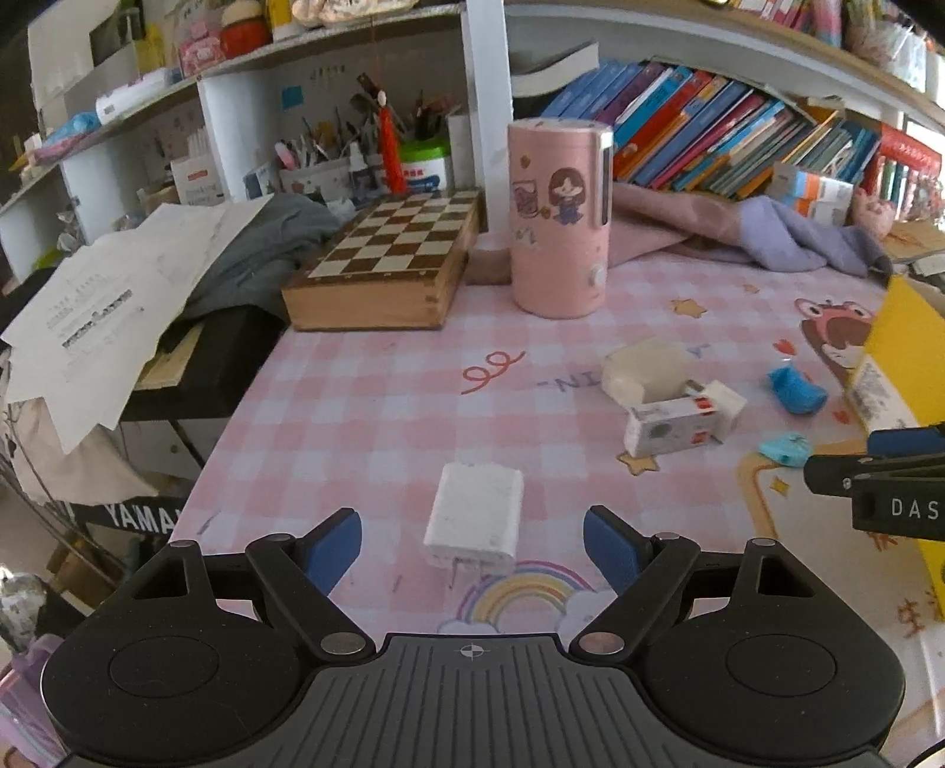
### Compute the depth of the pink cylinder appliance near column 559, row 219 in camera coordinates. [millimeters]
Roughly 308 millimeters

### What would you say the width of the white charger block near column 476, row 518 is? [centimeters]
Roughly 4.3 centimeters

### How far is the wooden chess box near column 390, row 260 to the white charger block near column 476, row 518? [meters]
Roughly 0.258 meters

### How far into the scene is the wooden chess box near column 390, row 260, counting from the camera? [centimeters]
Roughly 37.2 centimeters

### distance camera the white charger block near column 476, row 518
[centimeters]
Roughly 20.6 centimeters

